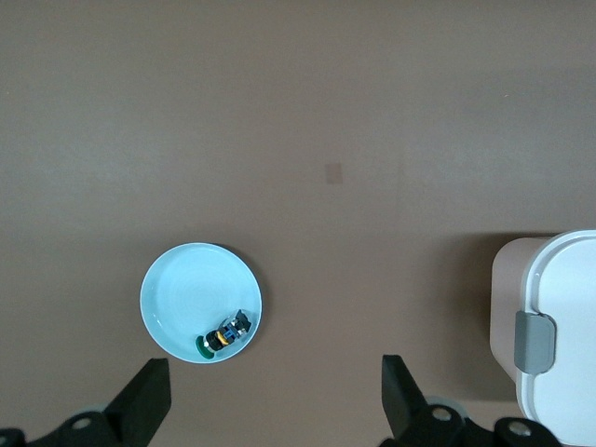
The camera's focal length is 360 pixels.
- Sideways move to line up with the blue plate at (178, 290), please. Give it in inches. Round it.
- left by 7 inches
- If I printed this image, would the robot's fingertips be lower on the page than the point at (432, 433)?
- no
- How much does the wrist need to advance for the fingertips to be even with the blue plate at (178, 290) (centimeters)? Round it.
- 38 centimeters
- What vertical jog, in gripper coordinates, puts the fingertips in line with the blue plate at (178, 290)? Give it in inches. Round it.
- down by 3 inches
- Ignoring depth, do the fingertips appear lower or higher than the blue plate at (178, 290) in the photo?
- lower
